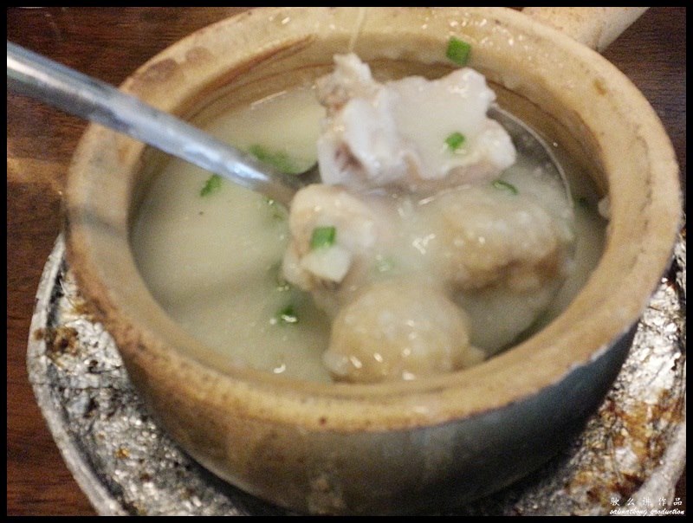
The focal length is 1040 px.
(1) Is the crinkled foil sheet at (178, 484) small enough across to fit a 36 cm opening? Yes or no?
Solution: Yes
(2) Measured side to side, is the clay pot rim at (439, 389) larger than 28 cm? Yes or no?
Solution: No
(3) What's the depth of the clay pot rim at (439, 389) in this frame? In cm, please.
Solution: 23.5
